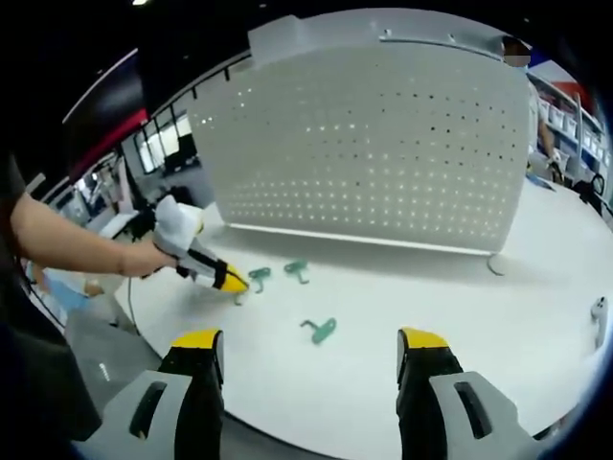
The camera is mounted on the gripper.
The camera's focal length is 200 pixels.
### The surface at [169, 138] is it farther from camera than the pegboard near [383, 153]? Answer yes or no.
Yes.

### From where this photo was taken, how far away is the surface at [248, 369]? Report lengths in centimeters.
22.7 centimeters.

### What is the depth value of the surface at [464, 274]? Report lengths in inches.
11.2 inches.

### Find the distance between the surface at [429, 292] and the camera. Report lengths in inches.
11.0 inches.

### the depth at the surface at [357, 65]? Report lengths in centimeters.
21.6 centimeters.

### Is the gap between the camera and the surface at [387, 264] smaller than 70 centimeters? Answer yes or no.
Yes.

